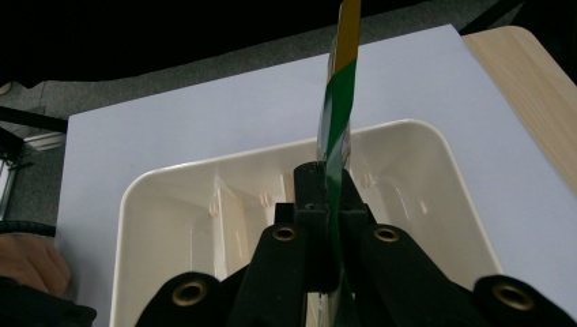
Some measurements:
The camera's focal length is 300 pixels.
Q: distance between the point at (432,156) and the point at (576,121) in cm? Return JSON.
Answer: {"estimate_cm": 23.4}
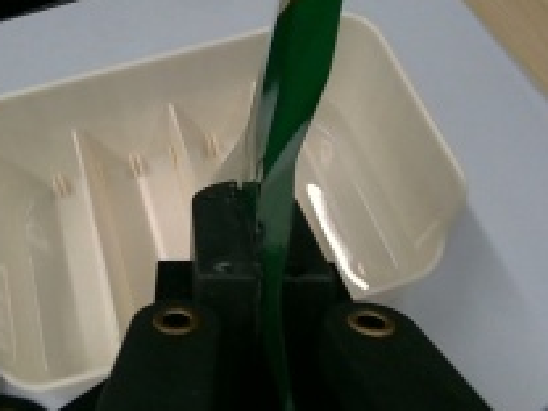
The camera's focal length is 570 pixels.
Q: distance between the tray at pixel (19,264) and the point at (191,61) in cm? Return JSON.
Answer: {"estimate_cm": 15.4}
